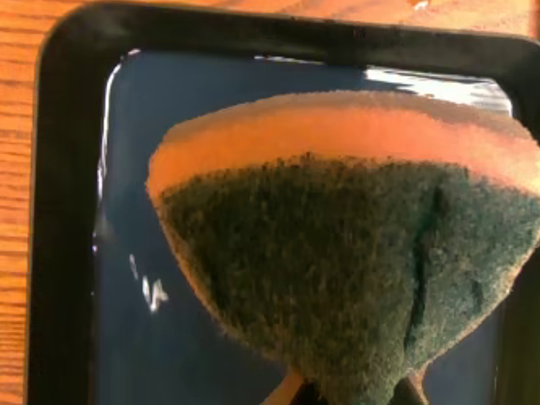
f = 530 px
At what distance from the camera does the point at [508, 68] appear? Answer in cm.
18.6 centimetres.

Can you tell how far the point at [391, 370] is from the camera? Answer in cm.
6.7 centimetres.

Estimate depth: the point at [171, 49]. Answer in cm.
21.9 centimetres.

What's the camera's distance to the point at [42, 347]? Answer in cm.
20.5 centimetres.

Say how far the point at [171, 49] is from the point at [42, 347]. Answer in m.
0.122 metres.

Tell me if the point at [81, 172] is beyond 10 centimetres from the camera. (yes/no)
Yes.

